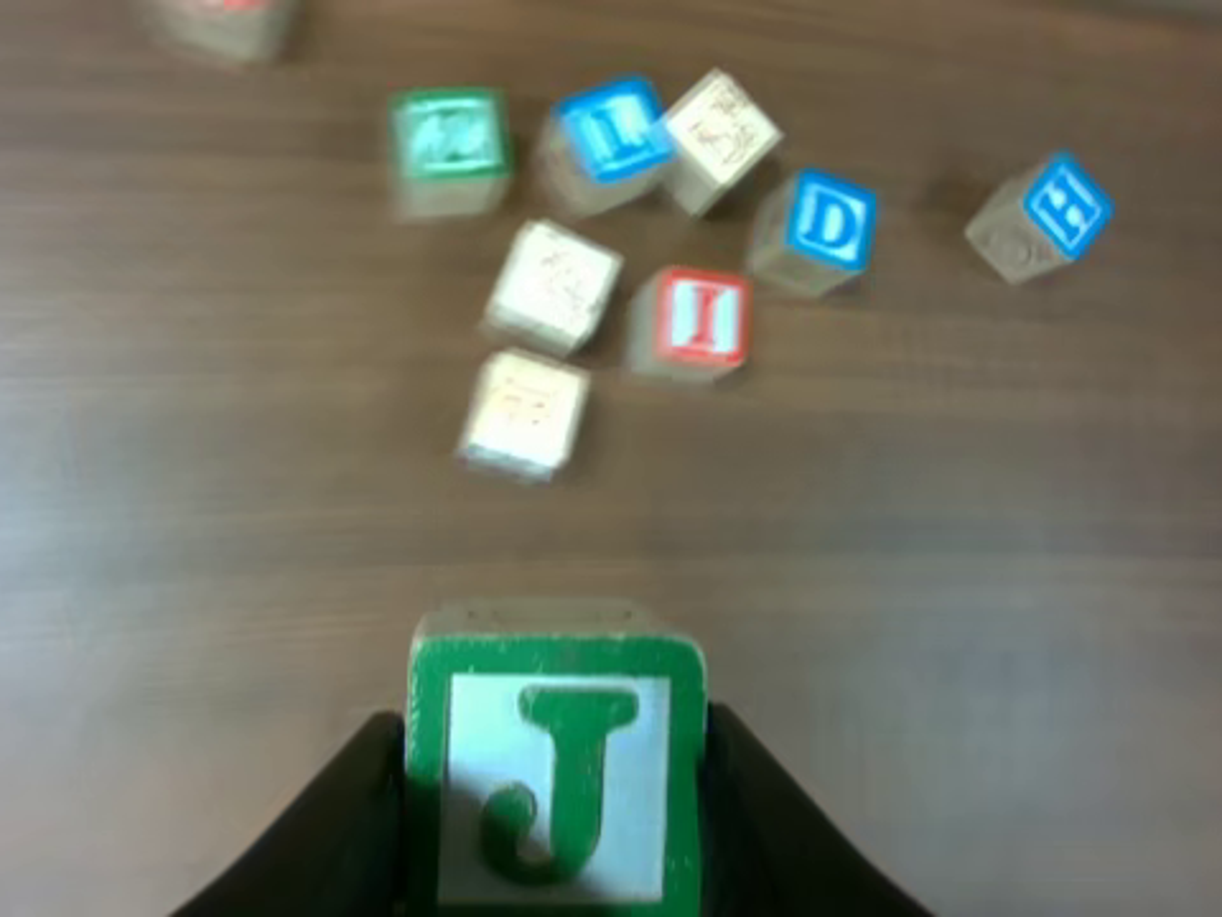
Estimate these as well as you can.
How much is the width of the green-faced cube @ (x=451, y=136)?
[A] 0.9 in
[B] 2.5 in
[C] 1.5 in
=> C
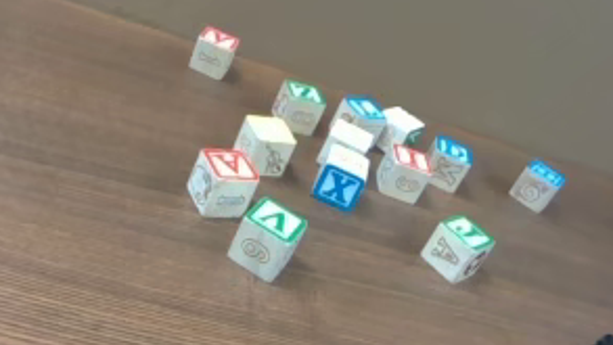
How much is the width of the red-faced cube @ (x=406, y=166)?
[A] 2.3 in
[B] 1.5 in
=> B
